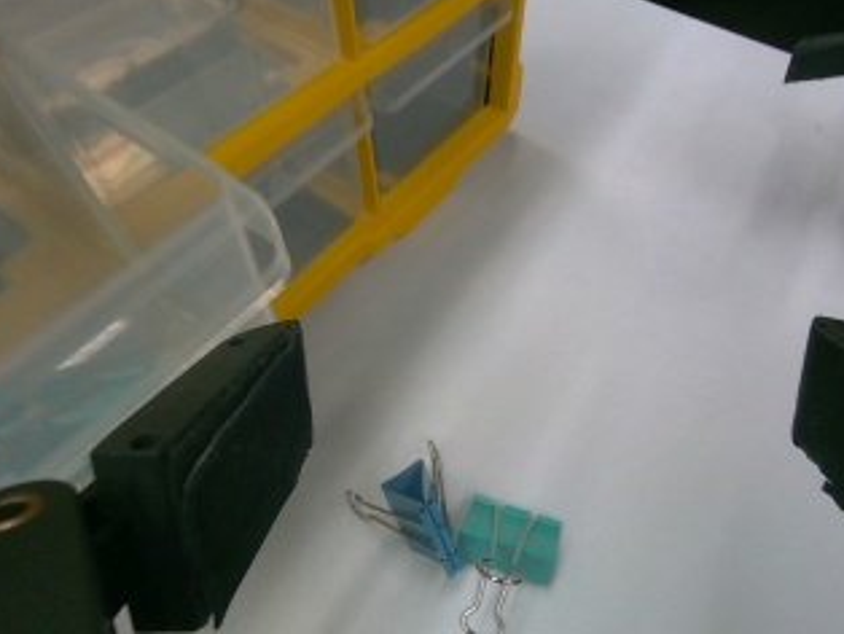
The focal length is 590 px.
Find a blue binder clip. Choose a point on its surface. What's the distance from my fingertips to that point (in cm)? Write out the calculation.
Where the fingertips would meet: pixel (544, 350), depth: about 11.4 cm
Blue binder clip: pixel (412, 490), depth: about 23.4 cm
Ahead = object depth - fingertip depth = 23.4 - 11.4 = 12.0 cm
Right of the fingertips: about -4.3 cm
Down from the fingertips: about 6.4 cm
Total distance = sqrt(ahead^2 + right^2 + down^2) = sqrt(12.0^2 + (-4.3)^2 + 6.4^2) = 14.3 cm
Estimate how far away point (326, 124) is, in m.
0.247
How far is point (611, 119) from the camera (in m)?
0.428
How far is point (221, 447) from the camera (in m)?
0.068
